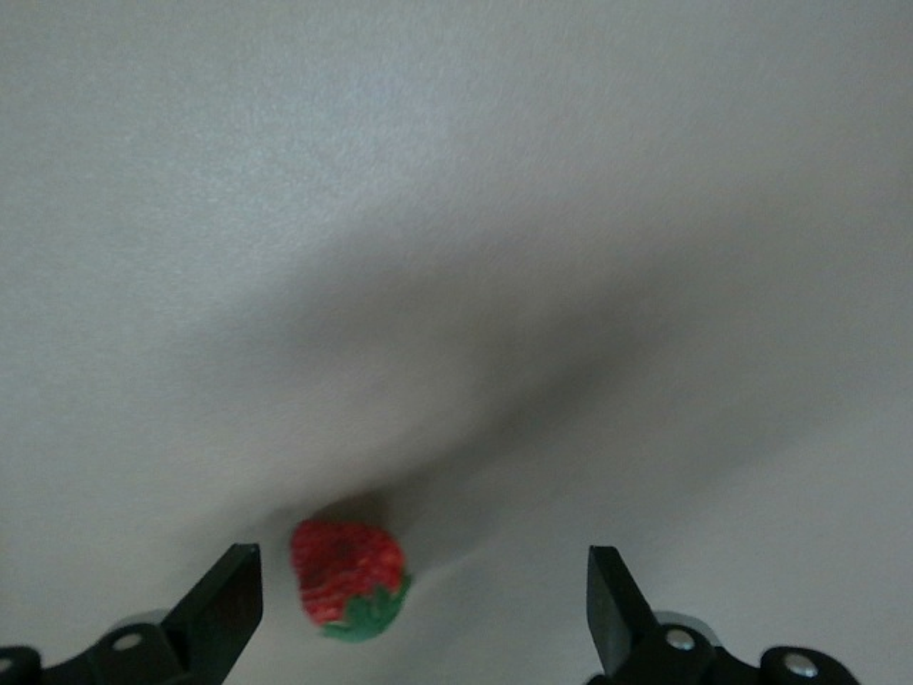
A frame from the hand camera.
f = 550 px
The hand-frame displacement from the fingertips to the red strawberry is 2 centimeters left, 0 centimeters down and 1 centimeter back.
